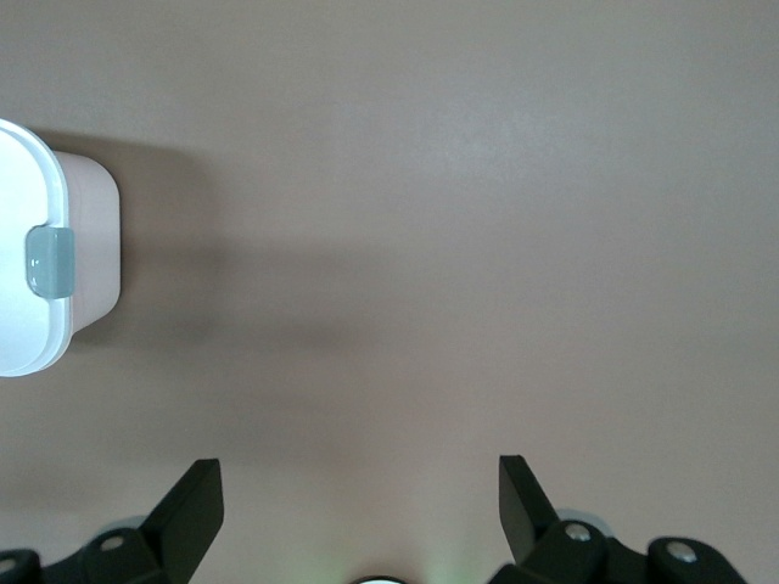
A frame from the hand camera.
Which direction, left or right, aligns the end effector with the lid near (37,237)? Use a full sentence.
With the gripper as reference, the lid near (37,237) sits to the left.

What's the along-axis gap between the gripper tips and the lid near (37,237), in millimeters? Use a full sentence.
The approach-axis offset between the TCP and the lid near (37,237) is 264 mm.

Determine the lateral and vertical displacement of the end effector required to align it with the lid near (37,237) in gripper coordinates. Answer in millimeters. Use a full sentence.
The alignment correction needed for the lid near (37,237) in gripper coordinates is 302 mm left and 80 mm up.

